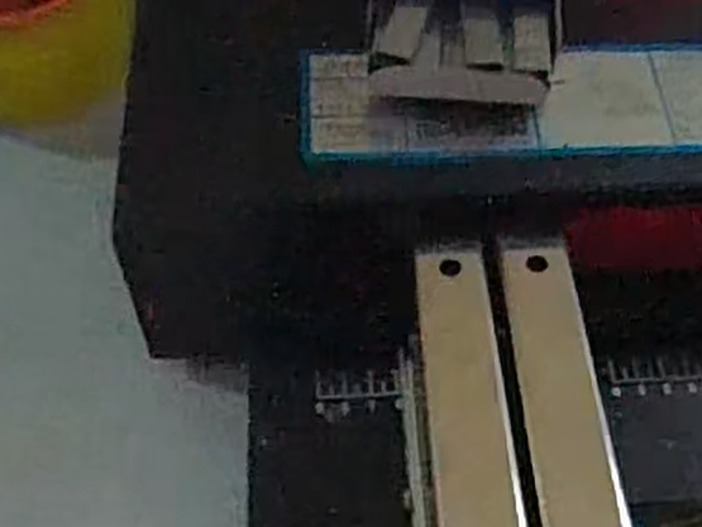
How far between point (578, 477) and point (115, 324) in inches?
9.08

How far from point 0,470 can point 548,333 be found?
0.237 m

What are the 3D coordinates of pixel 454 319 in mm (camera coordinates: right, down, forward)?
(35, 19, 334)

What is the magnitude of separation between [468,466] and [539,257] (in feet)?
0.276

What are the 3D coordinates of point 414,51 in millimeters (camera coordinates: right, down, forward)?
(23, -76, 352)

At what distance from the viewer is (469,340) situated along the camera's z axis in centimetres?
32.7

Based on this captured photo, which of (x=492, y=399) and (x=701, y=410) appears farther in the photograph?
(x=701, y=410)

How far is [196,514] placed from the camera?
40.1 cm

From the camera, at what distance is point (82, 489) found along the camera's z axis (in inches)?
16.33

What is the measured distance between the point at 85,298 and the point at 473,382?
0.684 ft

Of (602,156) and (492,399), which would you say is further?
(602,156)

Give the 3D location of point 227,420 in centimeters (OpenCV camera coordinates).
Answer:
(-5.1, 6.4, 41.5)

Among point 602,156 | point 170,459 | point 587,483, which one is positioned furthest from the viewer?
point 170,459

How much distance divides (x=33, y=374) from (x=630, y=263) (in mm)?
257

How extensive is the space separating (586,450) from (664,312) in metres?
0.102

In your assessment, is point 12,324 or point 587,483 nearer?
point 587,483

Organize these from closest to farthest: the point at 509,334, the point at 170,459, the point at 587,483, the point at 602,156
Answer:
the point at 587,483 → the point at 509,334 → the point at 602,156 → the point at 170,459

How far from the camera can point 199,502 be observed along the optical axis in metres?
0.403

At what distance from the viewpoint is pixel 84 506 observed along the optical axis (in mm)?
411

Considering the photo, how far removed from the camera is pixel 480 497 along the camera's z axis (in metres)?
0.294

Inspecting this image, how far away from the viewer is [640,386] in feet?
1.258

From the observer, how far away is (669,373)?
0.385 meters

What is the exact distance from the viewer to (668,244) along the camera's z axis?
37.5 cm
